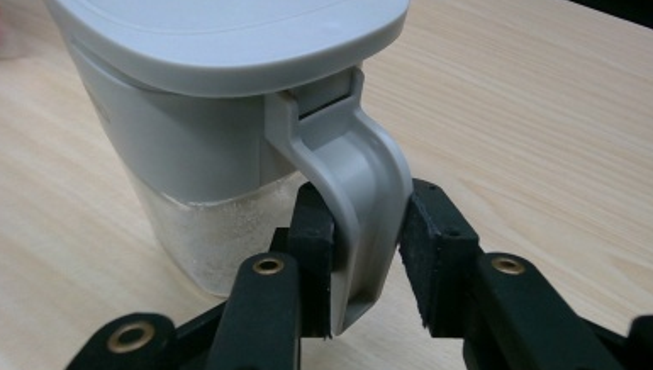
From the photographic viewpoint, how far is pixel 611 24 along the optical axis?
38.0cm

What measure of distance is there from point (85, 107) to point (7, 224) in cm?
7.9

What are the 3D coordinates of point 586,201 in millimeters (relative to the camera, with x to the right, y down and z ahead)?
(155, 10, 214)

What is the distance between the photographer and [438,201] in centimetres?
9.0

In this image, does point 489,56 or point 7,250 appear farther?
point 489,56

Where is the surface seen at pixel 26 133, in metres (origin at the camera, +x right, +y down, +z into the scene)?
(-0.158, -0.027, 0.197)

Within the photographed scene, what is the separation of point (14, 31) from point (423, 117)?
0.910 feet

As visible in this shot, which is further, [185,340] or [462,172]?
[462,172]

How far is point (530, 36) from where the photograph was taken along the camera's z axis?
337 millimetres

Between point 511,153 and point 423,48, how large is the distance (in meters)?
0.120

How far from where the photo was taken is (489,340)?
0.068 m

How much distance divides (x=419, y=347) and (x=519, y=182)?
4.82 inches

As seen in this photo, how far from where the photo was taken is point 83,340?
0.456 ft

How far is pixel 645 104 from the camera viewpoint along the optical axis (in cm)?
28.9

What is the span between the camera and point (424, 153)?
0.223m

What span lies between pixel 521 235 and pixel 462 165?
5.2cm

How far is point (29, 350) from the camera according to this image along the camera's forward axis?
13.5cm

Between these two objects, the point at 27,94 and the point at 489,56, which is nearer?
the point at 27,94

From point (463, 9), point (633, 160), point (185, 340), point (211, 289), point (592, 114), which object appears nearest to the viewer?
point (185, 340)

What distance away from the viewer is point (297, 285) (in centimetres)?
6.5

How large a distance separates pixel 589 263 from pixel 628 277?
20mm

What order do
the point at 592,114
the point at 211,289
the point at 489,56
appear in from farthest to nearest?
the point at 489,56 > the point at 592,114 > the point at 211,289

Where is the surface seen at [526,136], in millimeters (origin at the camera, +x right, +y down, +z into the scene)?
(135, -33, 245)
